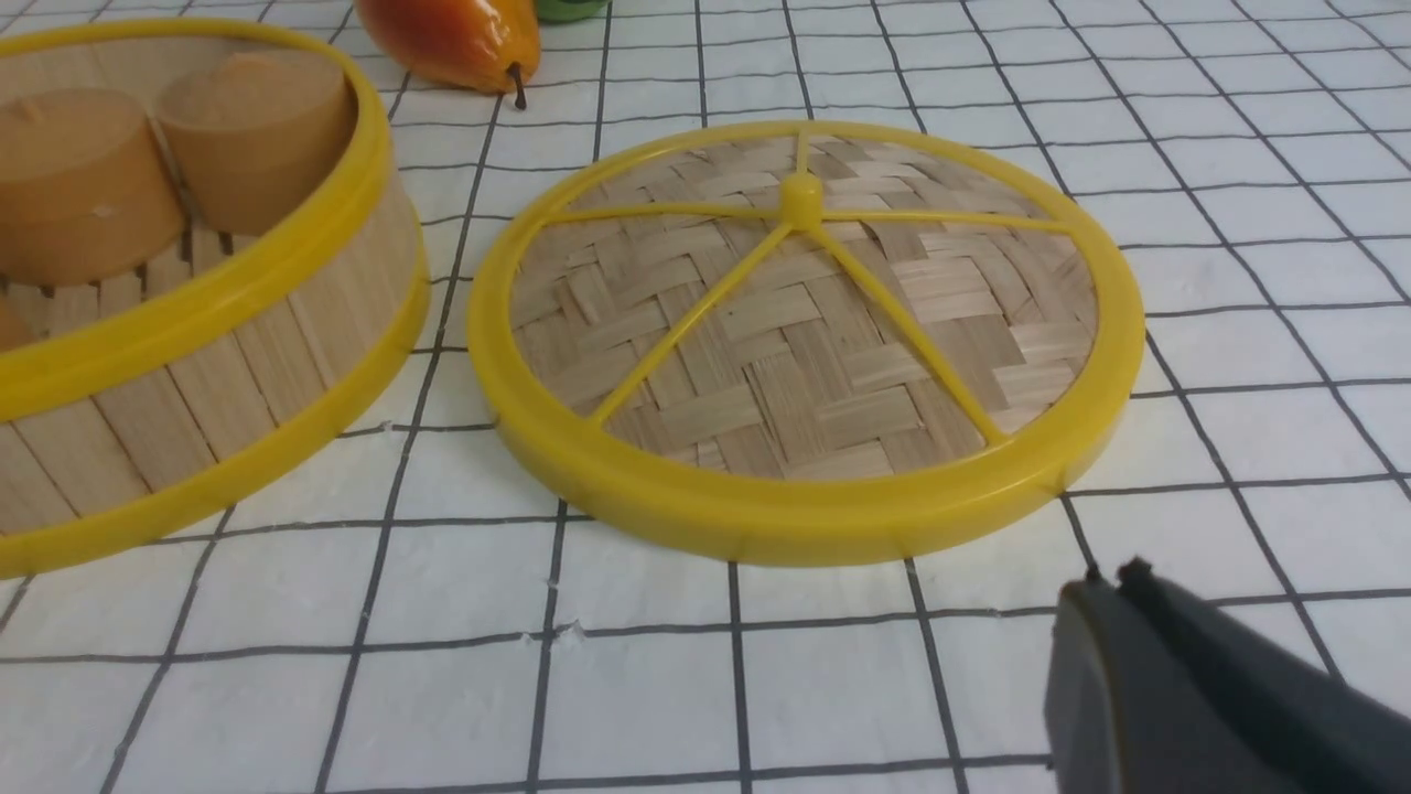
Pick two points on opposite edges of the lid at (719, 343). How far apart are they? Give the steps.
True size ≈ 20.6 cm
Endpoints: (469, 343), (1143, 343)
Apparent size = 1143 - 469 = 674 px
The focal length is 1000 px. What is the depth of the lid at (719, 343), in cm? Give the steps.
Depth = focal length * true size / apparent size = 1000 * 20.6 / 674 = 30.6 cm
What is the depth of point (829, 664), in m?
0.245
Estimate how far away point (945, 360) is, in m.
0.287
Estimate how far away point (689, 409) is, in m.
0.281
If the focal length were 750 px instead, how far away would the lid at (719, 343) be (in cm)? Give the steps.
Depth = focal length * true size / apparent size = 750 * 20.6 / 674 = 22.9 cm
